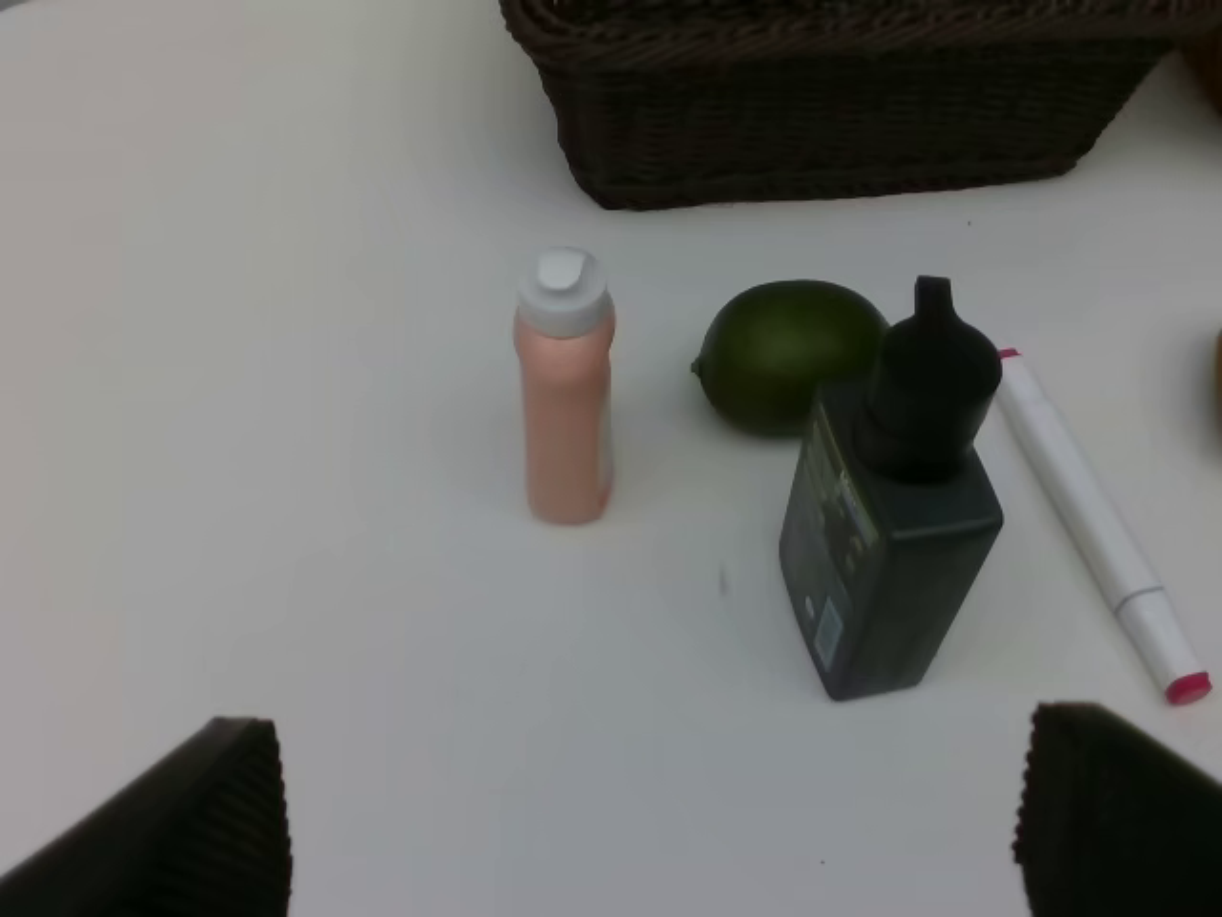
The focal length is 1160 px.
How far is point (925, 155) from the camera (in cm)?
52.7
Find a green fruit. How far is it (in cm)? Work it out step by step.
Pixel: (787, 335)
Endpoints: (718, 411), (846, 291)
Apparent size = √((846 − 718)² + (411 − 291)²) = 175 px
Physical size ≈ 6.6 cm
Distance = focal length × physical size / apparent size = 1160 × 6.6 / 175 = 43.7 cm
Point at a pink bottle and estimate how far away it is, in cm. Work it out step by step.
Pixel: (566, 314)
Endpoints: (524, 385), (608, 385)
Apparent size = 608 − 524 = 84 px
Physical size ≈ 2.7 cm
Distance = focal length × physical size / apparent size = 1160 × 2.7 / 84 = 37.3 cm
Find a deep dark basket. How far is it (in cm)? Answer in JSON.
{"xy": [690, 104], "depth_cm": 48.3}
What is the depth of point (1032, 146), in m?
0.53
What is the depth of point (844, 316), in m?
0.43
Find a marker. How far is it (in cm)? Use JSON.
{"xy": [1131, 587], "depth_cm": 41.0}
